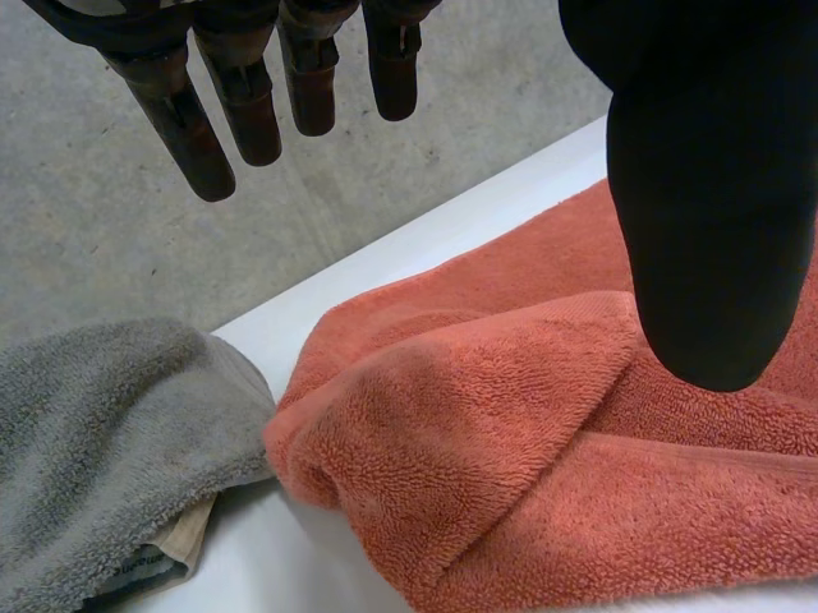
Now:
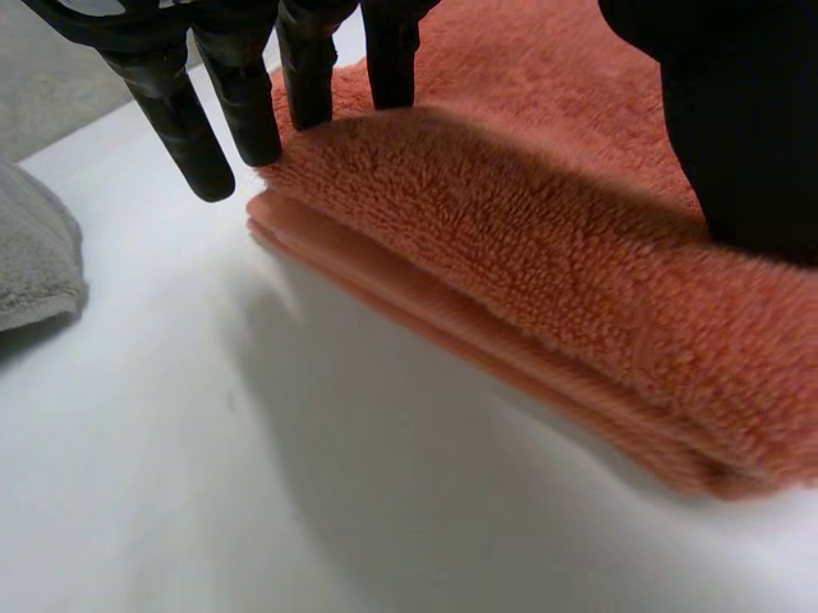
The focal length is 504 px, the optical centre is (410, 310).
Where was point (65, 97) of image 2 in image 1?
[226, 296]
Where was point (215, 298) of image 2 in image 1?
hidden
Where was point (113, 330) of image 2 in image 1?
hidden
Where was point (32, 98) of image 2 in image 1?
[203, 299]
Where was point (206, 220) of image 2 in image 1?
hidden
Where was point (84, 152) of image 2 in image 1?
[246, 338]
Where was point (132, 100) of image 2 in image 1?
[274, 296]
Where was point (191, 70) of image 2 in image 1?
[320, 272]
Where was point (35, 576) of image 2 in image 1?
out of view
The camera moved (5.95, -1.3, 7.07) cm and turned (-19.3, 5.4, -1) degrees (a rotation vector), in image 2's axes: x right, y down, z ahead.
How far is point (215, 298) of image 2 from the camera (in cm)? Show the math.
Match in image 1: hidden, so can't triangulate
Estimated depth: about 20.3 cm
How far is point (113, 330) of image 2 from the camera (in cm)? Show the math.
Match in image 1: hidden, so can't triangulate
Estimated depth: about 21.1 cm
